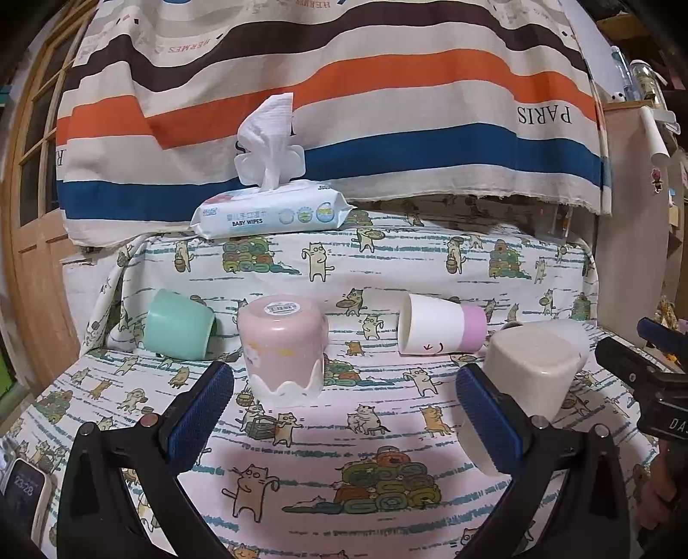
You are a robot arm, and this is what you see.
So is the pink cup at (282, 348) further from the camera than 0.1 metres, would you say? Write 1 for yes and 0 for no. 1
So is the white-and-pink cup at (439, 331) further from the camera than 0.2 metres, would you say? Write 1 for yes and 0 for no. 1
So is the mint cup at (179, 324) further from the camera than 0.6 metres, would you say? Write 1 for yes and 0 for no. 0
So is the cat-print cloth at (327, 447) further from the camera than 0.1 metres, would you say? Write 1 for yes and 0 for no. 1
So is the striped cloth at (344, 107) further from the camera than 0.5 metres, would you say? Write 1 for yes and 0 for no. 0
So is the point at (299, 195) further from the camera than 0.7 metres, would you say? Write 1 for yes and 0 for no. 0
